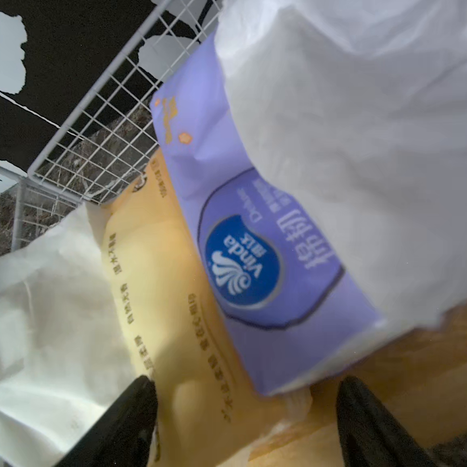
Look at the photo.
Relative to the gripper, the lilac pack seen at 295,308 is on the right.
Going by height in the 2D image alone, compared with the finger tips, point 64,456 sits lower.
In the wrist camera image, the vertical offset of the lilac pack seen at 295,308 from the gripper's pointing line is 4.2 centimeters up.
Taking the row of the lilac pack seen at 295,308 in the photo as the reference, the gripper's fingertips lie below it.
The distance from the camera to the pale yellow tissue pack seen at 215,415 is 8.0 centimeters.
